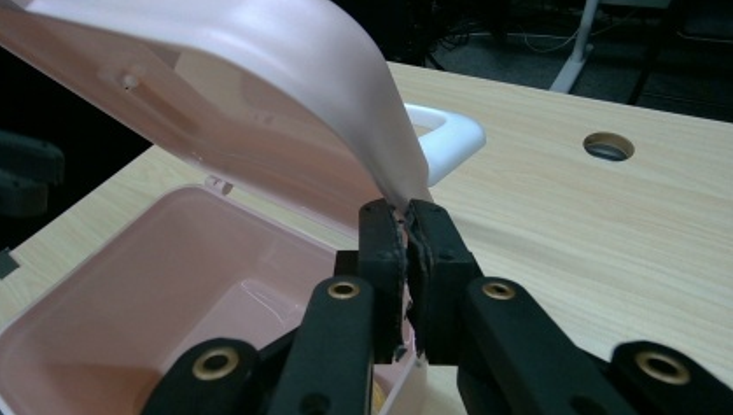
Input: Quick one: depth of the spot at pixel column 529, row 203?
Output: ~0.381 m
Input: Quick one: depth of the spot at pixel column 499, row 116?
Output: ~0.477 m
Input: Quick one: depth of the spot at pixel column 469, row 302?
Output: ~0.069 m
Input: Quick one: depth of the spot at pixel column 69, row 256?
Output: ~0.430 m
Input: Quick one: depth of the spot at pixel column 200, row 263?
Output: ~0.323 m
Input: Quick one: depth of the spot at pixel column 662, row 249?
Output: ~0.328 m
